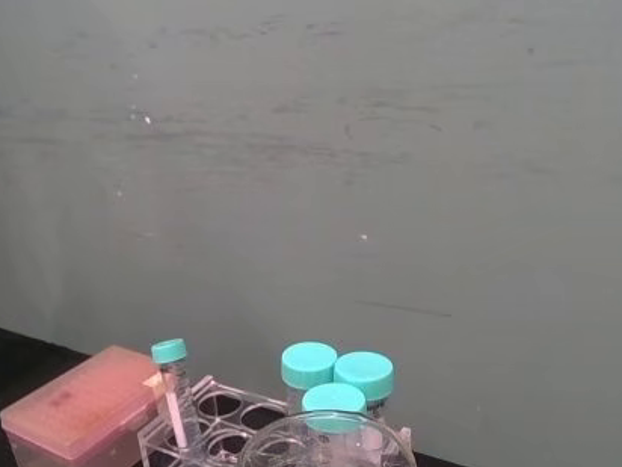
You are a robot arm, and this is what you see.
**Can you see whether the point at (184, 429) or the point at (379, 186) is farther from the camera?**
Probably the point at (379, 186).

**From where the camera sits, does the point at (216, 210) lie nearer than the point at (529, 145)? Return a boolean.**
False

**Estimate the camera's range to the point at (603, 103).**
Looks like 0.565 metres.

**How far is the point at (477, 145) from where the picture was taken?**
Approximately 0.630 metres.

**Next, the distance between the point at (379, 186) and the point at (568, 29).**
My estimate is 0.246 metres.

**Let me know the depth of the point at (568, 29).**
Its depth is about 0.558 metres.

